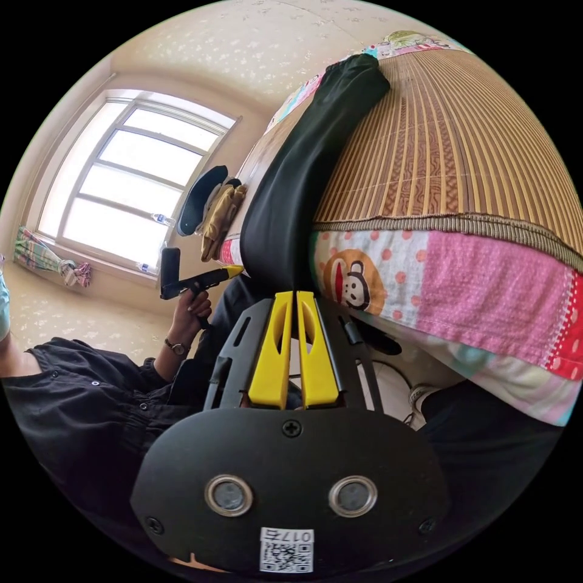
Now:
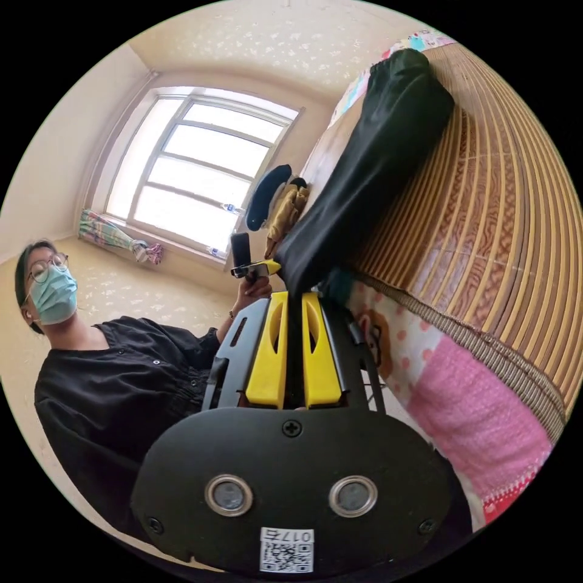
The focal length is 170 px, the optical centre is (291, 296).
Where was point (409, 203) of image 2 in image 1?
[359, 163]
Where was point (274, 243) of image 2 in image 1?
[212, 242]
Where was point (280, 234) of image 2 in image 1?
[218, 231]
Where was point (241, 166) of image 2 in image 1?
[173, 175]
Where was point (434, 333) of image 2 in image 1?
[420, 235]
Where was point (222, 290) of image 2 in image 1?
[156, 310]
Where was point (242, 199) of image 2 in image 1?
[173, 208]
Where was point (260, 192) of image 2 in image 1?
[195, 194]
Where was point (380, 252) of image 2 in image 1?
[340, 202]
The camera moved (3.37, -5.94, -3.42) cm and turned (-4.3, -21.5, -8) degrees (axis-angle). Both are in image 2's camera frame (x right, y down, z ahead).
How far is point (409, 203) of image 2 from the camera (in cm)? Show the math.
In image 1: (359, 163)
Lens distortion: too large to triangulate
Estimated depth: about 13.9 cm
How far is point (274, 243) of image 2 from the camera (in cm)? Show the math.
In image 1: (212, 242)
Lens distortion: too large to triangulate
Estimated depth: about 65.9 cm
